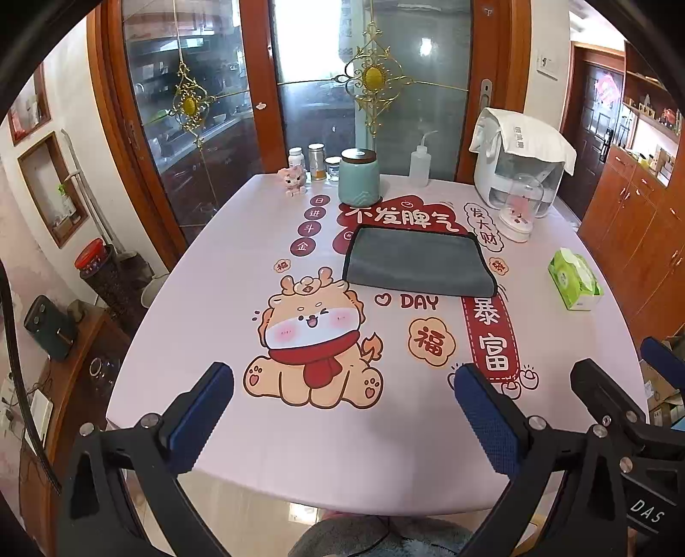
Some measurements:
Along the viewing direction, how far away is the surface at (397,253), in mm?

It's roughly 524mm from the lens.

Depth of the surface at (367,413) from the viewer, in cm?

The camera is 33.5cm from the surface at (367,413).

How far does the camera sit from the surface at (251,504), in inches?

Roughly 28.9in from the viewpoint.

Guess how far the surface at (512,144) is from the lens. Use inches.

Depth: 19.1in.

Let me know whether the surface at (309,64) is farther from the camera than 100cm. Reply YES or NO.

NO

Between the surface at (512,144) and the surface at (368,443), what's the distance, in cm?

About 72.1cm.

